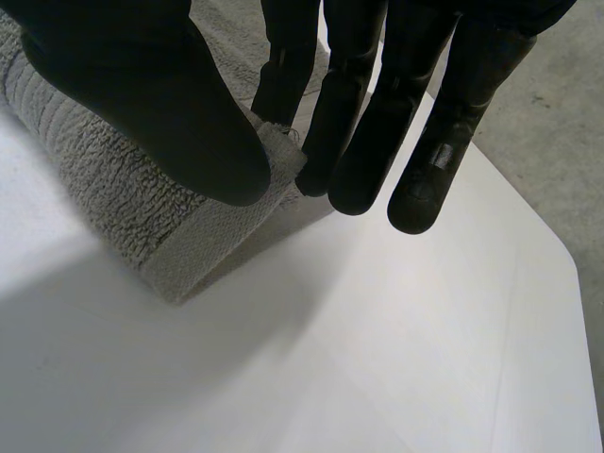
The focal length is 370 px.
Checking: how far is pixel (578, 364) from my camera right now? 38.2 centimetres
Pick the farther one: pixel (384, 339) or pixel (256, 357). pixel (384, 339)
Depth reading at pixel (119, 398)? 12.5 centimetres
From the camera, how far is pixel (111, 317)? 13.4 centimetres
